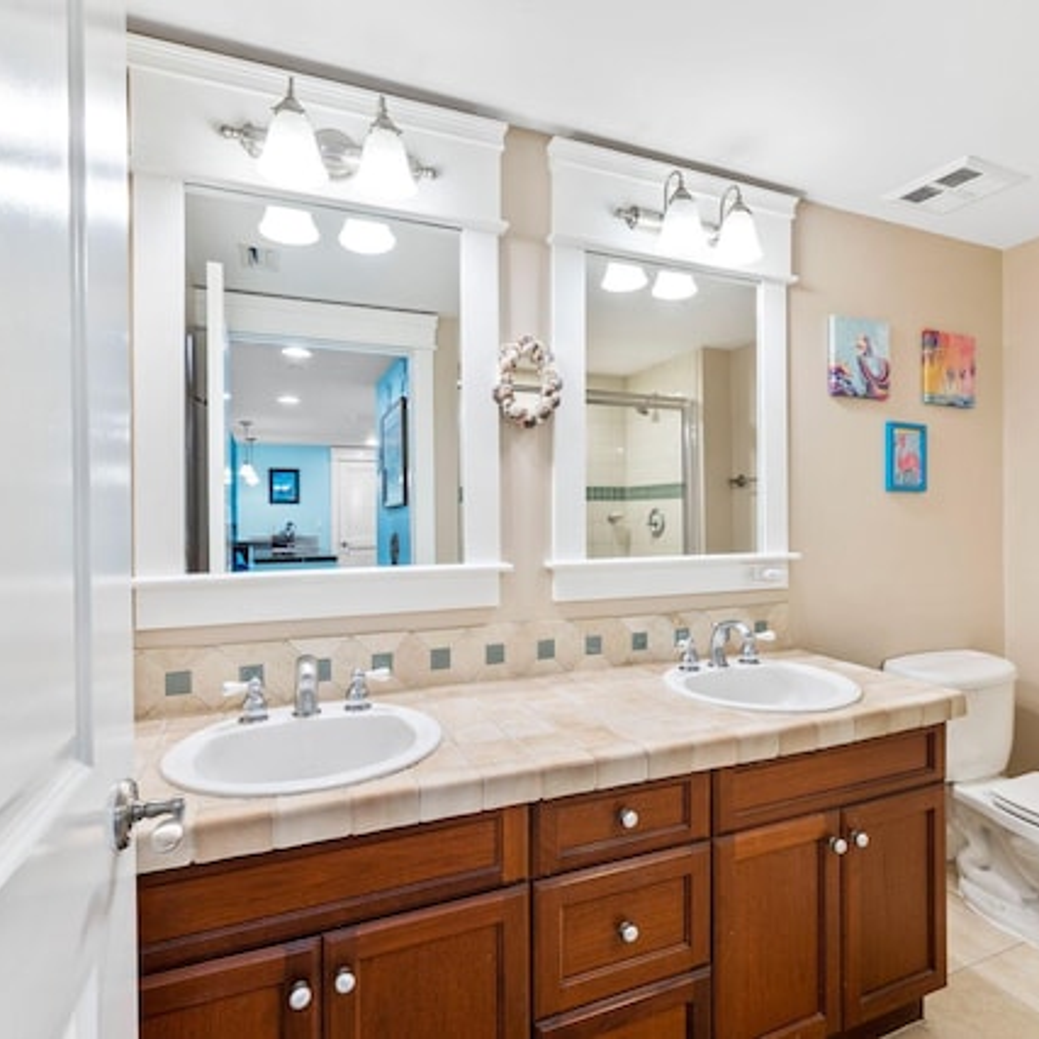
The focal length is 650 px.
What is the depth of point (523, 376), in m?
1.754
